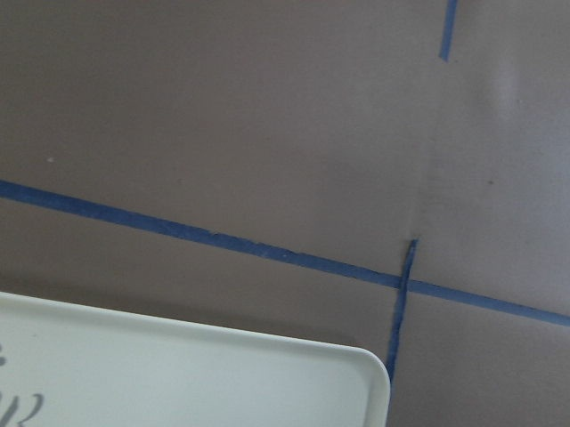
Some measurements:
Checking: how far is the point at [386, 237] from my camera right now, in inches?
Roughly 13.4 in

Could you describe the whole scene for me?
A plain grayish-brown surface fills most of the view, with a long strip of blue tape running across it and shorter strips crossing or lying near it on the right. In the lower left is the corner of a white, tray-like object with some dark gray markings on it. A faint sheen of light shows on the surface toward the upper right.

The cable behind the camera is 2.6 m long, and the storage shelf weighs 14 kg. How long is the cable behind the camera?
The cable behind the camera is 2.6 m long.

What's the depth to the plate @ [267, 374], in inches?
Roughly 11.5 in

How long would a straight line from the point at [310, 358] to the plate @ [267, 374] be, in inches?
Roughly 1.3 in

camera distance: the point at [214, 344] less than the point at [552, 178]?
Yep

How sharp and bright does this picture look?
Rather dim and slightly soft

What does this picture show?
It shows part of a white tray with rounded corners on a grayish-brown surface marked with strips of blue tape.

